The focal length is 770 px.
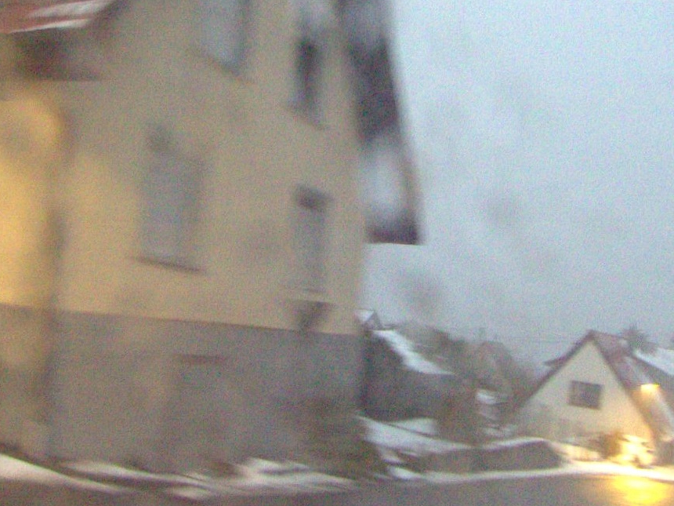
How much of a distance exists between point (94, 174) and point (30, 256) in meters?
1.27

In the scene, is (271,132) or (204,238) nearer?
(204,238)

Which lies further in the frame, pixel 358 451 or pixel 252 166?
pixel 358 451

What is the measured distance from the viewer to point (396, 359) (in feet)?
70.8

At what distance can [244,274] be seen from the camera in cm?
1197

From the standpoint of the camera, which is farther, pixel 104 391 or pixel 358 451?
pixel 358 451

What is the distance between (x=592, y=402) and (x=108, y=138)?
37.3 m

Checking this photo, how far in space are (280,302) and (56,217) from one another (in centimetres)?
519

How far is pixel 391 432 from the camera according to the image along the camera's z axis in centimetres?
1846

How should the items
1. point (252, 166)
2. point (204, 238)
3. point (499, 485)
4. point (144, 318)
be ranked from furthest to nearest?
point (499, 485) > point (252, 166) > point (204, 238) > point (144, 318)

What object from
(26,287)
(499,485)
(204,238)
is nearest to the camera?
(26,287)

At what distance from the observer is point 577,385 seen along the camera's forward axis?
42151mm

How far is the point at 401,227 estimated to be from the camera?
1637cm

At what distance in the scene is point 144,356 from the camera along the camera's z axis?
9754 millimetres

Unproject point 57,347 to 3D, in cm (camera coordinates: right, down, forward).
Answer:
(-311, 101, 846)

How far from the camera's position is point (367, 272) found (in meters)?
16.0

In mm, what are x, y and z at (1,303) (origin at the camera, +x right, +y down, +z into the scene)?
(-3584, 521, 8144)

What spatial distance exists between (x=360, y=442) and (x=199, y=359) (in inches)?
168

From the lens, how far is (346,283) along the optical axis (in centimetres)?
1516

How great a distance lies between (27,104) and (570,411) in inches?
1508

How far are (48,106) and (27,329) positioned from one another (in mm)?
2283

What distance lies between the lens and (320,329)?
1423 centimetres

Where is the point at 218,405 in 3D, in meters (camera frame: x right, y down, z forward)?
(-1.77, 2.19, 11.34)
